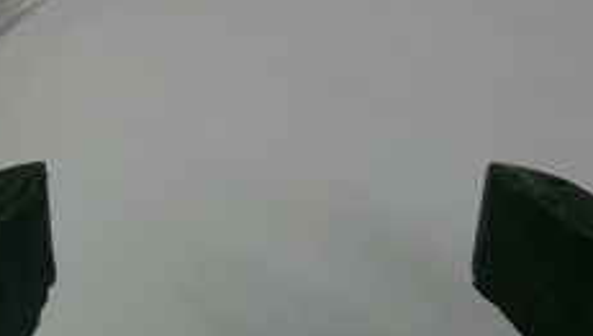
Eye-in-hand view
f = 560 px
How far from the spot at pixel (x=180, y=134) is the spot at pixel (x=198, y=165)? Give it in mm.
19 millimetres
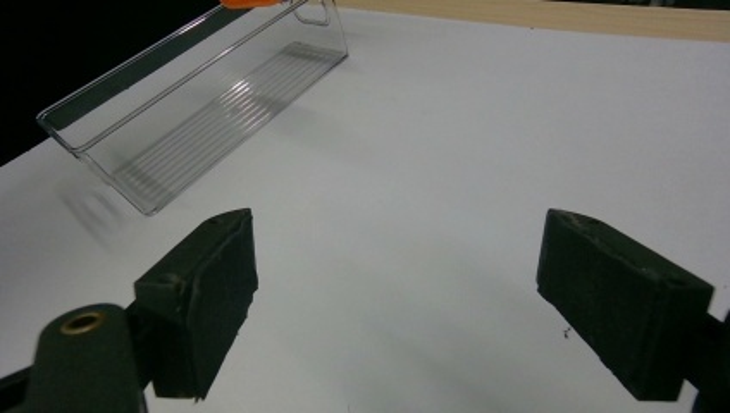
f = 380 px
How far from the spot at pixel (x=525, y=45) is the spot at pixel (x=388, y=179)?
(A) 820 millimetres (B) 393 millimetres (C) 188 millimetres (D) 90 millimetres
(C) 188 millimetres
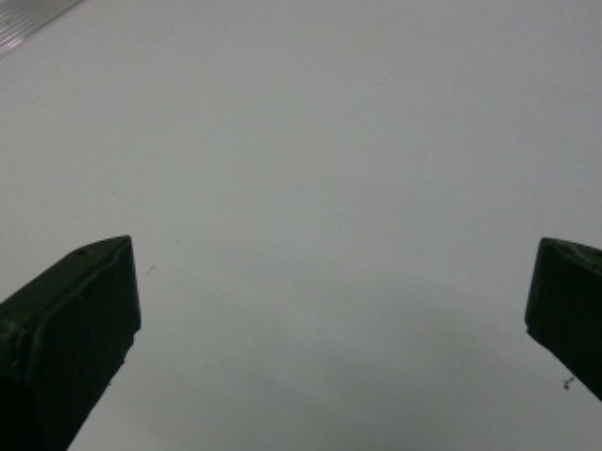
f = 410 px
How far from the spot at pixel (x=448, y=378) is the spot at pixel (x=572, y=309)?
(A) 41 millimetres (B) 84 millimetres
(B) 84 millimetres
